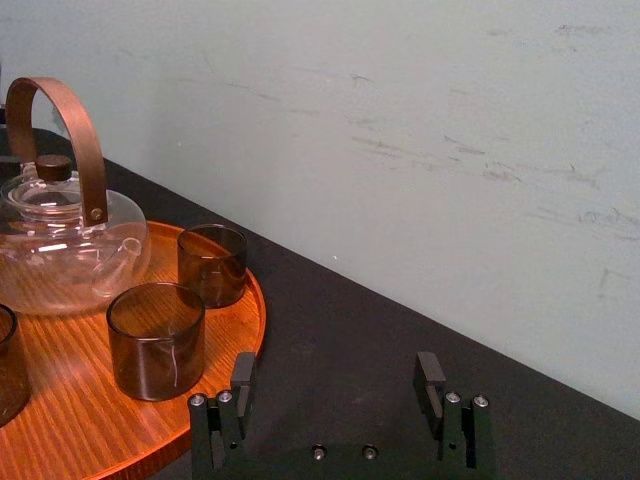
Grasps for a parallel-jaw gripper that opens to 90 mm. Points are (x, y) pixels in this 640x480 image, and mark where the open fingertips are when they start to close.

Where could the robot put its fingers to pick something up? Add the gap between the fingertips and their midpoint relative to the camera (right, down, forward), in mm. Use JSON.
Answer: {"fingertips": [[91, 345], [217, 332]], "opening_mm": 87, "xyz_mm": [-121, 69, 290]}

